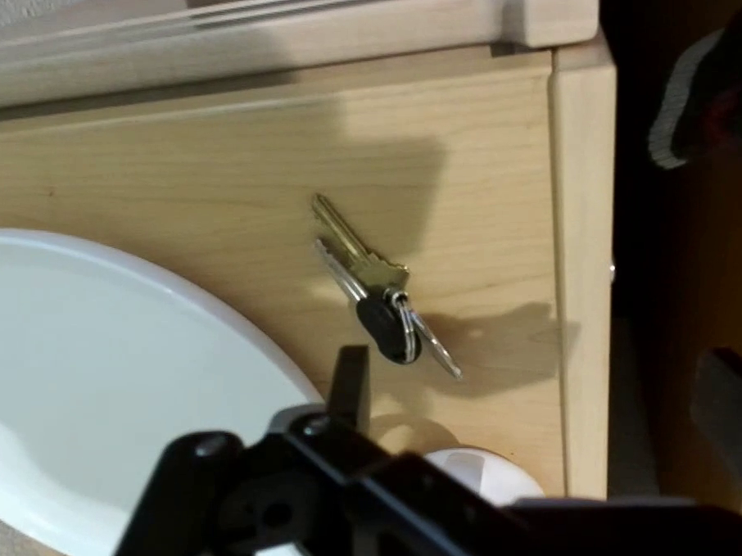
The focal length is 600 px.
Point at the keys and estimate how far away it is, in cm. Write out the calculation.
Position in the image: (386, 304)
Edge pixels: (326, 196), (419, 356)
Size in pixels = sqrt((419 - 326)**2 + (356 - 196)**2) = 185 px
Actual size ~ 7.4 cm
Depth = focal length * actual size / size in pixels = 600 * 7.4 / 185 = 24.0 cm
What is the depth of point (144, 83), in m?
0.246
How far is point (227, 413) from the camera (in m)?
0.298
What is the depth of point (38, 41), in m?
0.247
